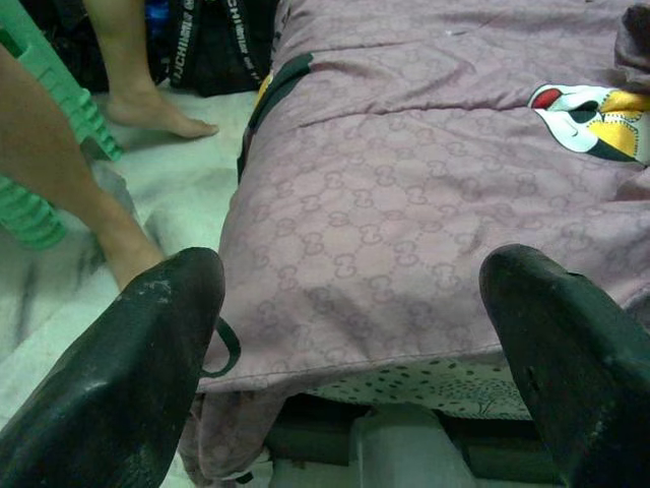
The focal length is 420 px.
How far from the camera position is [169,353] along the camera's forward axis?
69 mm

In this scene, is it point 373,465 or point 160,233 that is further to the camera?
point 160,233

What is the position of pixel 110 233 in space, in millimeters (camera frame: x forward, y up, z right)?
(689, 14, -361)

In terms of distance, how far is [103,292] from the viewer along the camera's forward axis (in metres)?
0.77

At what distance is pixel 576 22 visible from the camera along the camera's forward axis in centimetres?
41.9

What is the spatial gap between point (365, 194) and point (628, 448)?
21.8 cm

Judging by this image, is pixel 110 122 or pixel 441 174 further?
pixel 110 122

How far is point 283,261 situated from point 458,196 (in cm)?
11.4

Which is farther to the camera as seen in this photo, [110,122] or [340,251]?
[110,122]

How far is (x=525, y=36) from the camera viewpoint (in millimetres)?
406

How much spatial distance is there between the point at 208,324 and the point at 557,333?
0.07m

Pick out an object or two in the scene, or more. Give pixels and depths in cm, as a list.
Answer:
- green stool (61, 81): 82.9 cm

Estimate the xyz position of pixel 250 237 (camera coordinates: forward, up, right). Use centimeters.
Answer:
(27.0, 0.3, -5.0)

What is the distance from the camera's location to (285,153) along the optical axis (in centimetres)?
31.8

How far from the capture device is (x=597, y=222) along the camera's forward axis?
0.22m

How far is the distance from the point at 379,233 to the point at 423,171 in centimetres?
6.1

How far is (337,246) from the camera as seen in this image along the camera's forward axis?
0.24m

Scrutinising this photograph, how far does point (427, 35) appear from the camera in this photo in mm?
411
